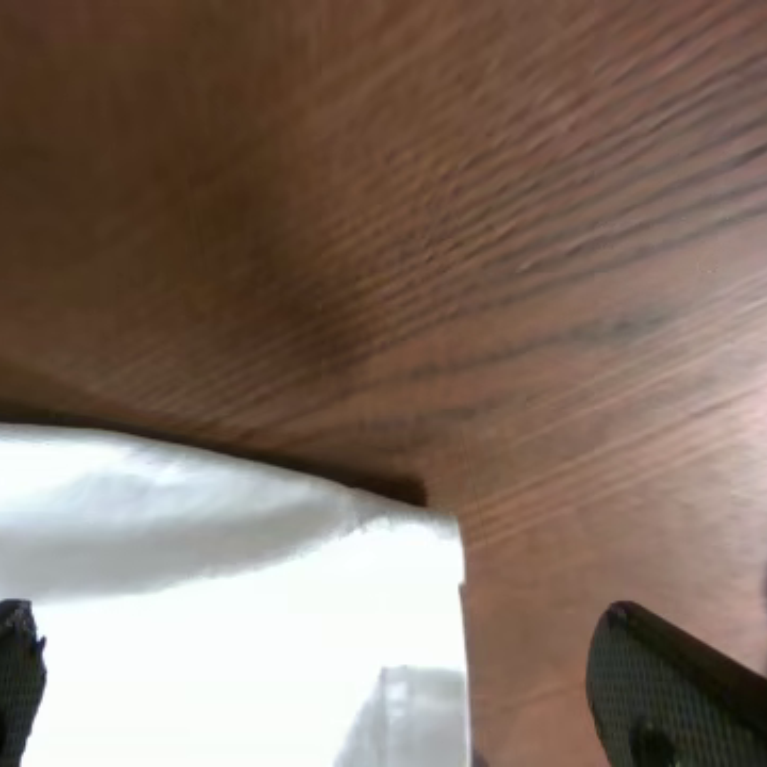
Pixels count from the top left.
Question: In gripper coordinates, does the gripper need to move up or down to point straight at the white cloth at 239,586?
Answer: Move the gripper down.

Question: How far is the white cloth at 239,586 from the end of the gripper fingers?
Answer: Distance from the fingertips to the white cloth at 239,586: 6.8cm.

